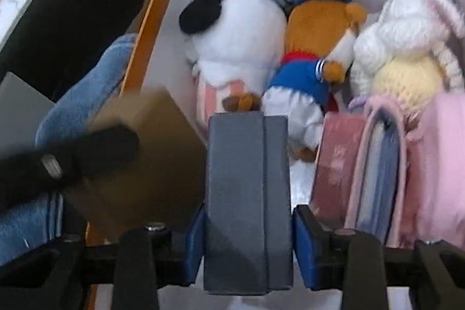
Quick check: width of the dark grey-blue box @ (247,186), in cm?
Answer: 2.7 centimeters.
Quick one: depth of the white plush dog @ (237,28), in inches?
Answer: 10.3 inches.
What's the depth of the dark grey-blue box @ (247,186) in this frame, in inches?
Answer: 4.9 inches.
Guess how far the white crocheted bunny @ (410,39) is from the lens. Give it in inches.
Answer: 8.6 inches.
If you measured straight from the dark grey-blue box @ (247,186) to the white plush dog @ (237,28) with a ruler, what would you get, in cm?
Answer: 16.2 centimeters.
